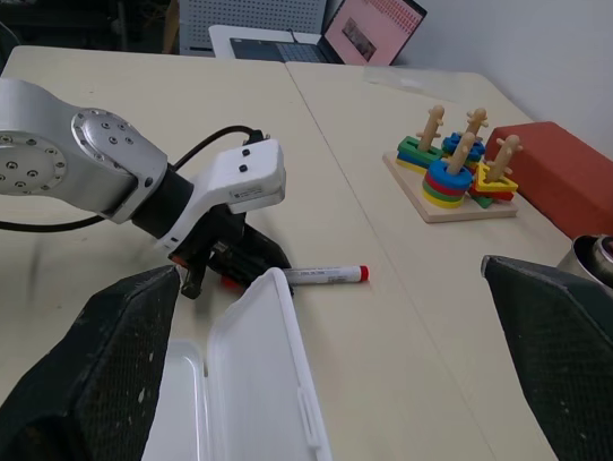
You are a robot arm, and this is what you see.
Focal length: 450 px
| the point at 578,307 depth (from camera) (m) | 0.072 |
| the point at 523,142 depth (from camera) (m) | 0.571 |
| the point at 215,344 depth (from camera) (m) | 0.302 |
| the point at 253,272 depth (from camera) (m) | 0.344 |
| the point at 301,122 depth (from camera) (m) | 0.604 |
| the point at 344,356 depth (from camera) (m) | 0.341 |
